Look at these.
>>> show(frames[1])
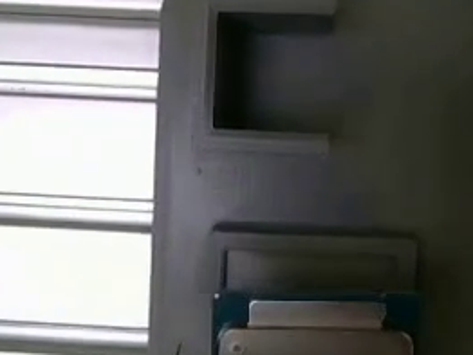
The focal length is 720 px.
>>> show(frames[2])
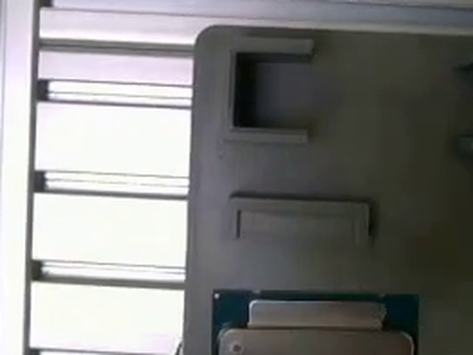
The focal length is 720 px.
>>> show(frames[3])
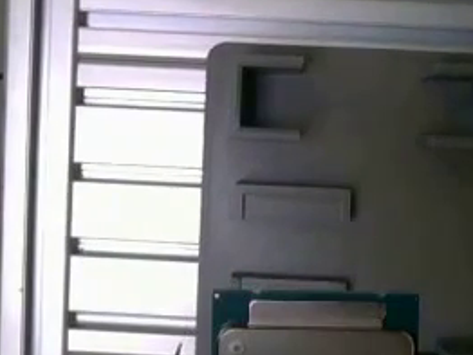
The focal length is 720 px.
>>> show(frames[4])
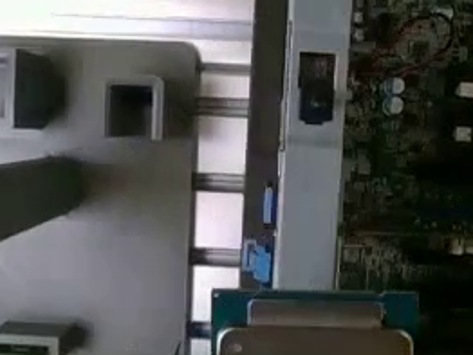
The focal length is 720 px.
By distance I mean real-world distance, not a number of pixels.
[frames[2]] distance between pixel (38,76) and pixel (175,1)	68 mm
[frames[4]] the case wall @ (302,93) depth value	197 mm
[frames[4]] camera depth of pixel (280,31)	346 mm
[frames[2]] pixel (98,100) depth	310 mm
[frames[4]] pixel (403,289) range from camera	349 mm
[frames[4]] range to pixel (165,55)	366 mm
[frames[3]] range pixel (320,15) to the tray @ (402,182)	95 mm
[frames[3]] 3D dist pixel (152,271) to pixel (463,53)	196 mm
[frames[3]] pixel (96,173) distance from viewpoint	378 mm
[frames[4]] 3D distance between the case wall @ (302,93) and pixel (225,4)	183 mm
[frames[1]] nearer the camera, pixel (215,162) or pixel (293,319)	Pixel (293,319)
